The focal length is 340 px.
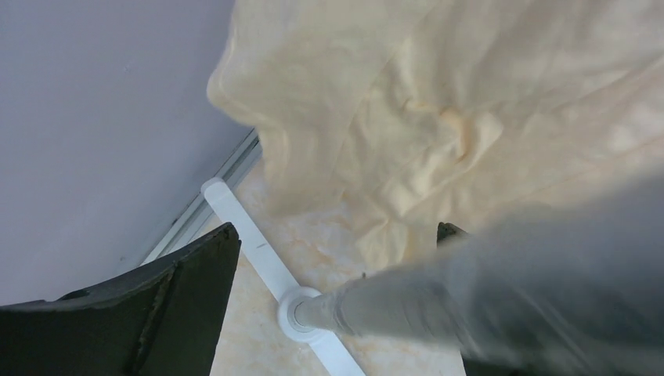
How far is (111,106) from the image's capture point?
24.2cm

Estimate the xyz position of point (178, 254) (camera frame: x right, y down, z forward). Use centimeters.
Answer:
(-5.1, 2.1, 10.7)

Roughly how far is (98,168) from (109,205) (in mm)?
51

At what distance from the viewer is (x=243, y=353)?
361 mm

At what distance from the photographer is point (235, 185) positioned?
0.43 meters

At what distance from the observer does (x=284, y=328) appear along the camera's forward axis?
376 mm

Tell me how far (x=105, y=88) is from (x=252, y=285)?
24.8 centimetres

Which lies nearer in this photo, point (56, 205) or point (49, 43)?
point (49, 43)

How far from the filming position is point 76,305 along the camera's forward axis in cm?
6.4

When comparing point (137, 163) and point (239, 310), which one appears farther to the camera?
point (239, 310)

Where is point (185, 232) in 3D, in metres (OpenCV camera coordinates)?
(-0.178, 0.052, 0.393)

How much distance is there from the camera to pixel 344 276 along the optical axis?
40.7 cm

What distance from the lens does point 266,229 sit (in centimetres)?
41.3

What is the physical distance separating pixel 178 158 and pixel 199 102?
0.225 ft

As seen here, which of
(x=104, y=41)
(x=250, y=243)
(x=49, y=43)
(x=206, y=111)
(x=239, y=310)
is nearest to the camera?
(x=49, y=43)

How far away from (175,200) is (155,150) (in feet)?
0.31

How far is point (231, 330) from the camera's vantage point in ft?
1.21
